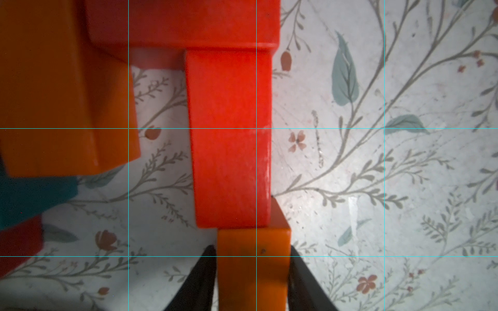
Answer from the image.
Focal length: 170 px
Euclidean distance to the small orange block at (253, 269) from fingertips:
0.026m
